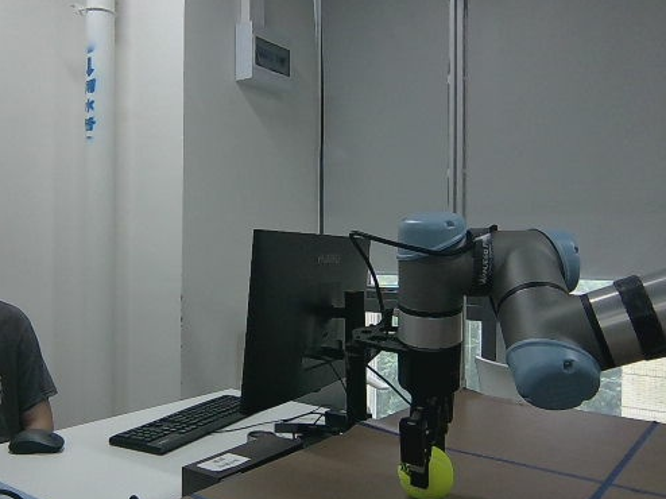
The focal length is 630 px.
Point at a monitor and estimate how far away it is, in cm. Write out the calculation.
Position in the image: (302, 321)
Endpoints: (299, 397), (311, 234)
Size in the image = √((311 − 299)² + (397 − 234)²) = 163 px
Physical size ≈ 31.7 cm
Distance = focal length × physical size ÷ size in the image = 630 × 31.7 ÷ 163 = 122.5 cm
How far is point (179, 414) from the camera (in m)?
1.502
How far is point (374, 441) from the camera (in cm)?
102.0
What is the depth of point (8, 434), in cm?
150.4
